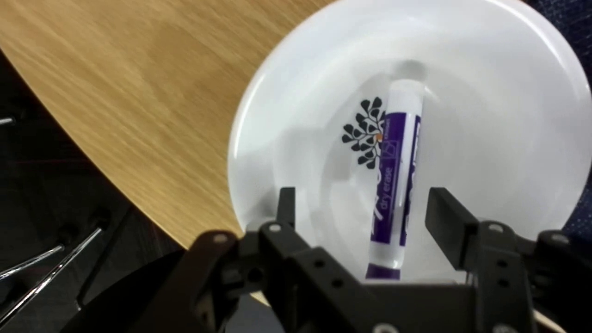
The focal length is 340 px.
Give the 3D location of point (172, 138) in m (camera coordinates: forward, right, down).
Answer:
(0.202, -0.075, -0.017)

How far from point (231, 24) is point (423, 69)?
103 mm

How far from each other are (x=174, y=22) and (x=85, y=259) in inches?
49.17

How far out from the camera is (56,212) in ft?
3.668

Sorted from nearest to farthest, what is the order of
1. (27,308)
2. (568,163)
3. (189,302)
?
1. (189,302)
2. (568,163)
3. (27,308)

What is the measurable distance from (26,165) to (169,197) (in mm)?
1142

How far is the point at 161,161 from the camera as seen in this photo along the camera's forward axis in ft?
0.681

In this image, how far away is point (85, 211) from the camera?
1.109 metres

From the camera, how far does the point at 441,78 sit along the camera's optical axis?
17.8 centimetres

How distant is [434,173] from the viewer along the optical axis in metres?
0.197

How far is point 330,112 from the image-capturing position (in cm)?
18.5

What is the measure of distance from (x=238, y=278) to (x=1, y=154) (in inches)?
51.13

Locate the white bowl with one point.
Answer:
(499, 139)

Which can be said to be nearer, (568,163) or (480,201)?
(568,163)

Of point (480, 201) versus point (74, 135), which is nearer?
point (480, 201)

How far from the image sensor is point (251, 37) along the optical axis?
179mm

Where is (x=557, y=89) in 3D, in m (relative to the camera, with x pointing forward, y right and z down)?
(0.147, 0.112, -0.034)

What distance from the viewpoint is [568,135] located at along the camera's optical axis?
15.2cm
